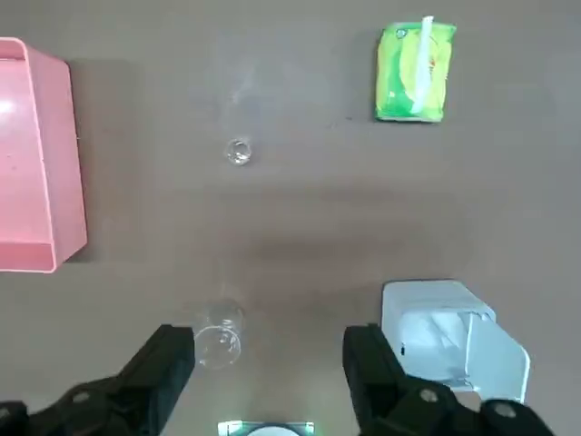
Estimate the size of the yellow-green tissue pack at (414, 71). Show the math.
Real size ≈ 12.8 cm
Edges: (412, 120), (417, 23)
Apparent size = √((417 - 412)² + (120 - 23)²) = 97 px
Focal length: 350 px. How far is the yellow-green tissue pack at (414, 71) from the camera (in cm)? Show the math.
Distance from the camera = focal length × real size / apparent size = 350 × 12.8 / 97 = 46.2 cm
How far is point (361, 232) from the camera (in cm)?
61.3
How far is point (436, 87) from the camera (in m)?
0.493
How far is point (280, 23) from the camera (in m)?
0.528
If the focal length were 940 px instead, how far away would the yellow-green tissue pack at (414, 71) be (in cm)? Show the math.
Distance from the camera = focal length × real size / apparent size = 940 × 12.8 / 97 = 124.0 cm
